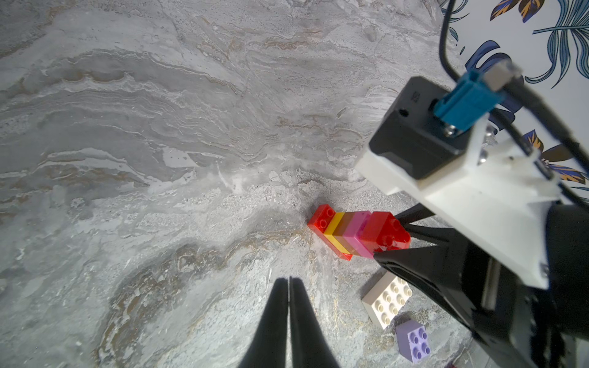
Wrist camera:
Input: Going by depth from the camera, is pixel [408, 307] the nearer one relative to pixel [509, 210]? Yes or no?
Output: no
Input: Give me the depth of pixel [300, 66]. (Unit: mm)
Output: 306
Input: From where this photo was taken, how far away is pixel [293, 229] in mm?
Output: 252
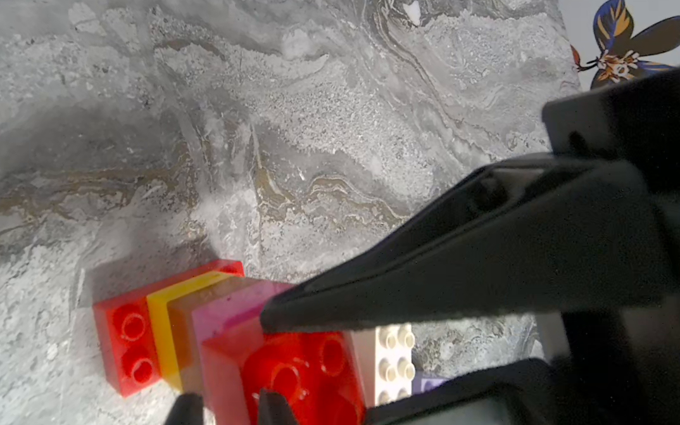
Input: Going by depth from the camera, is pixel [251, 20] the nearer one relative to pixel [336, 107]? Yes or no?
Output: yes
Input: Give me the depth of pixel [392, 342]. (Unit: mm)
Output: 255
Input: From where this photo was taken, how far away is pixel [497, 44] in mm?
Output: 427
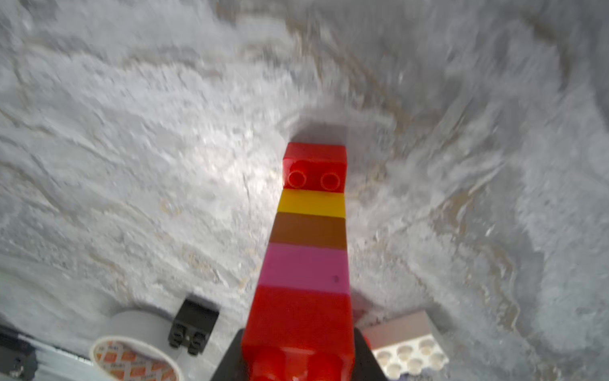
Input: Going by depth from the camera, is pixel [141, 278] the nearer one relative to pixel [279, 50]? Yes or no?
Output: no
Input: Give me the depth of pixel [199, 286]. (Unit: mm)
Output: 215
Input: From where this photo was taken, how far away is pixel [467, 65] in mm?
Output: 122
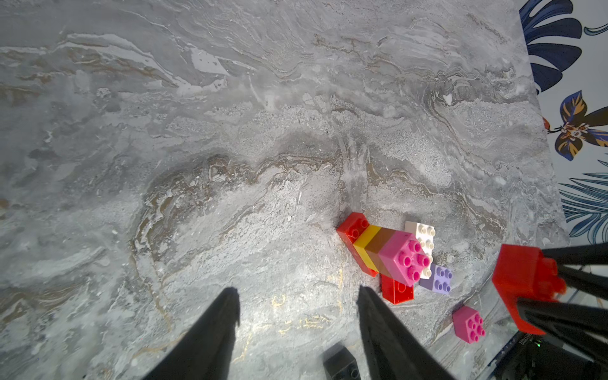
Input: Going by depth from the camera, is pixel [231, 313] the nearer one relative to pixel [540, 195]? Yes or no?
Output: yes
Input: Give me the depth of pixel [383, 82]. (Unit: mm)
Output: 289
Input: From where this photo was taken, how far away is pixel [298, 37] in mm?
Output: 245
